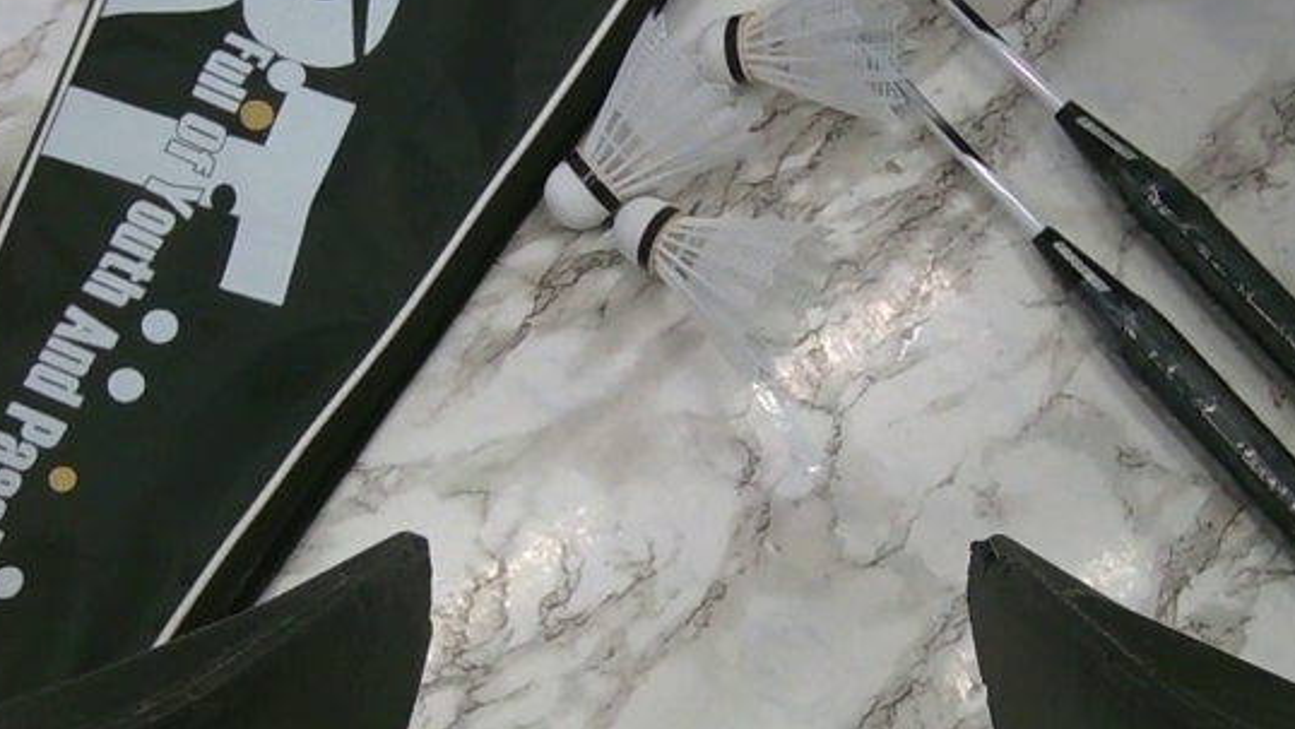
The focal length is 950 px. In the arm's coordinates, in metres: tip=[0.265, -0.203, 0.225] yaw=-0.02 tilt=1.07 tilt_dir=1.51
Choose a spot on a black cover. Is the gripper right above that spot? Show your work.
Black cover: at (148, 465)
Where the gripper would land: (682, 592)
Gap right in the picture ~ -0.191 m
Gap up in the picture ~ 0.044 m
Picture right, in the arm's axes = (cos(yaw), sin(yaw)) = (cos(-0.02), sin(-0.02)) = (1.000, -0.020)
Picture up, in the arm's axes = (-sin(yaw), cos(yaw)) = (0.020, 1.000)
Move = gap right * picture right + gap up * picture up = -0.191 * (1.000, -0.020) + 0.044 * (0.020, 1.000) = (-0.190, 0.048) m
New position = tip + move = (0.265, -0.203) + (-0.190, 0.048) = (0.075, -0.155) m
Length of the move = sqrt((-0.190)**2 + 0.048**2) = 0.196 m
Lined up (within 0.02 m)? 0.196 >= 0.02, so no
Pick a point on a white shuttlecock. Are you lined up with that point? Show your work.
White shuttlecock: at (667, 123)
Where the gripper would land: (682, 592)
Gap right in the picture ~ -0.007 m
Gap up in the picture ~ 0.164 m
Picture right, in the arm's axes = (cos(yaw), sin(yaw)) = (cos(-0.02), sin(-0.02)) = (1.000, -0.020)
Picture up, in the arm's axes = (-sin(yaw), cos(yaw)) = (0.020, 1.000)
Move = gap right * picture right + gap up * picture up = -0.007 * (1.000, -0.020) + 0.164 * (0.020, 1.000) = (-0.004, 0.164) m
New position = tip + move = (0.265, -0.203) + (-0.004, 0.164) = (0.261, -0.039) m
Length of the move = sqrt((-0.004)**2 + 0.164**2) = 0.164 m
Lined up (within 0.02 m)? 0.164 >= 0.02, so no
